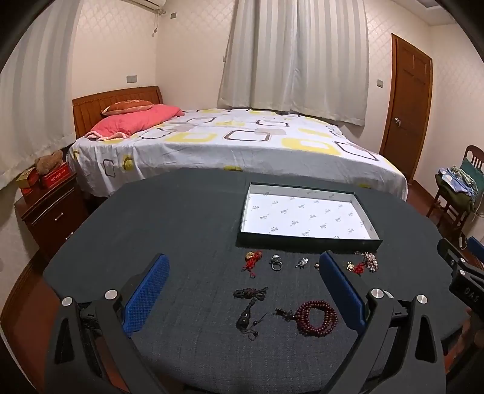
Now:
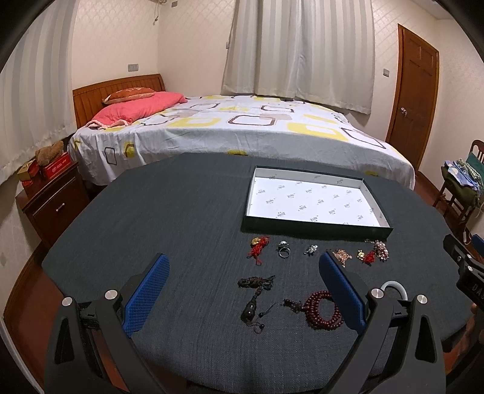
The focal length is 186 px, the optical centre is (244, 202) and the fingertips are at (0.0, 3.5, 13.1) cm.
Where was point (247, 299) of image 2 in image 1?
[242, 309]
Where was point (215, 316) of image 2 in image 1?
[211, 325]
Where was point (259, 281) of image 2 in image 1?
[253, 292]
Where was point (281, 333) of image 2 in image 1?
[273, 340]
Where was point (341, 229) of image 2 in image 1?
[331, 243]
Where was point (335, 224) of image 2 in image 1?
[326, 238]
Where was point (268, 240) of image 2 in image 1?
[261, 254]
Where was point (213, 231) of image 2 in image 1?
[210, 245]
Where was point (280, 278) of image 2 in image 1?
[272, 290]
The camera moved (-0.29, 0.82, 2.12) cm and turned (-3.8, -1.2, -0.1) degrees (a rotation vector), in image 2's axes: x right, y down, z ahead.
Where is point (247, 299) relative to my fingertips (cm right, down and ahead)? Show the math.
In image 1: (242, 309)
Lens distortion: too large to triangulate
Estimated depth ≈ 24.2 cm
Right of the camera ≈ 0.5 cm
Down from the camera ≈ 14.0 cm
Offset = (right, down, depth) - fingertips = (0.5, 14.0, 24.2) - (0.0, 3.5, 13.1) = (0.5, 10.5, 11.1) cm
Between the fingers? no
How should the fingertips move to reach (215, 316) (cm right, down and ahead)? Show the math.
In image 1: (211, 325)
Lens distortion: too large to triangulate
Estimated depth ≈ 21.9 cm
Right of the camera ≈ -4.0 cm
Down from the camera ≈ 15.6 cm
Offset = (right, down, depth) - fingertips = (-4.0, 15.6, 21.9) - (0.0, 3.5, 13.1) = (-4.0, 12.1, 8.8) cm
Between the fingers? no
